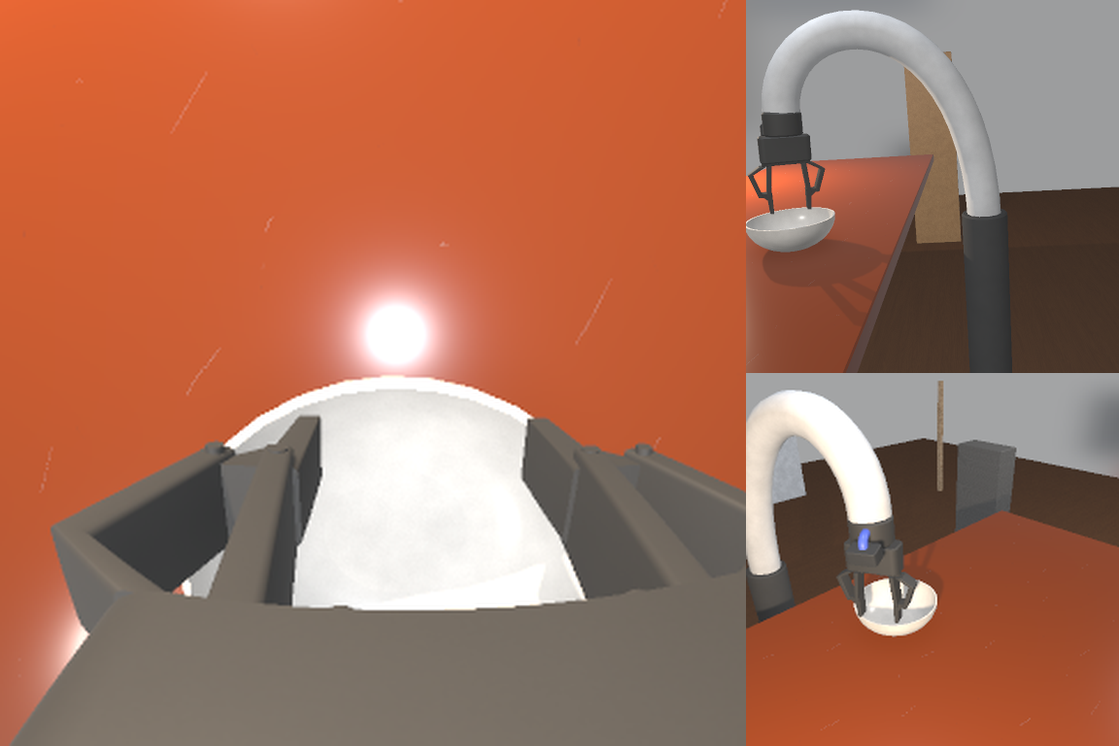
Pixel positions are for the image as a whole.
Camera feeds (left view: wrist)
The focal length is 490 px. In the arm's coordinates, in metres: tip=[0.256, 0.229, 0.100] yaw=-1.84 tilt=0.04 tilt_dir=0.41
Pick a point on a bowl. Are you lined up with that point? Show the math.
Bowl: pixel (415, 502)
Going straight down, the gripper lands at: (418, 416)
Offset right in the image ≈ 0.001 m
Offset up in the image ≈ -0.041 m
Image right, in the arm's axes = (cos(yaw), sin(yaw)) = (cos(-1.84), sin(-1.84)) = (-0.266, -0.964)
Image up, in the arm's axes = (-sin(yaw), cos(yaw)) = (0.964, -0.266)
Move = offset right × image right + offset up × image up = 0.001 × (-0.266, -0.964) + (-0.041) × (0.964, -0.266) = (-0.040, 0.010) m
Target = tip + move = (0.256, 0.229) + (-0.040, 0.010) = (0.216, 0.239) m
Length of the move = √((-0.040)² + 0.010²) = 0.041 m
Lined up (within 0.02 m)? 0.041 ≥ 0.02, so no
